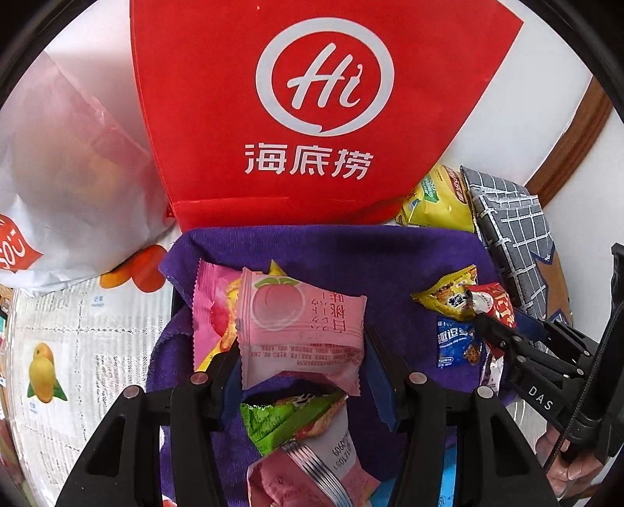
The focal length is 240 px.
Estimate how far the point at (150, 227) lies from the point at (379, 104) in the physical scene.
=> I get 215 millimetres.
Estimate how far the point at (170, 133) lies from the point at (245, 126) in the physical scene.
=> I get 50 millimetres.
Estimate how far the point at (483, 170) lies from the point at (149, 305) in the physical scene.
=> I get 533 millimetres.
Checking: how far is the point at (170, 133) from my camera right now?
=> It's 116 millimetres away.
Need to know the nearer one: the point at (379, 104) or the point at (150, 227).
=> The point at (379, 104).
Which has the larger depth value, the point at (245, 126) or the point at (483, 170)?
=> The farther one is the point at (483, 170).
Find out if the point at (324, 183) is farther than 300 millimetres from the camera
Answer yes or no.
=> No.
